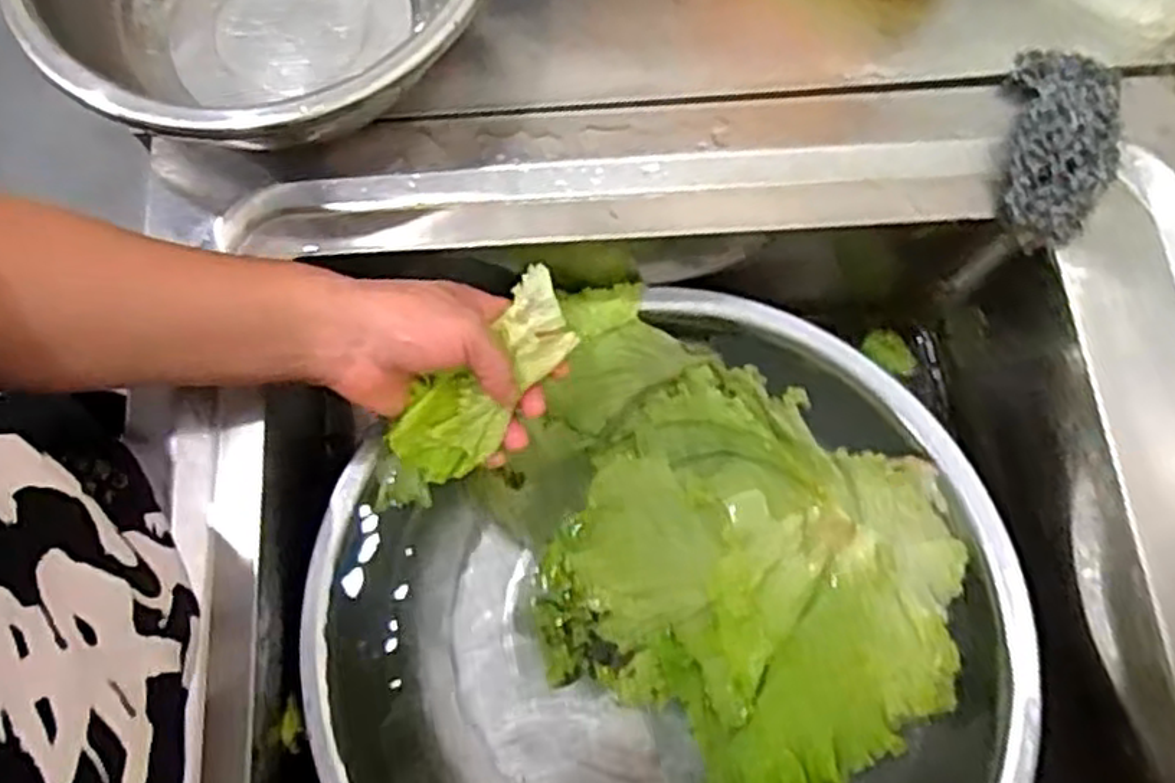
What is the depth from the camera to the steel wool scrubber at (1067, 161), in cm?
46.7
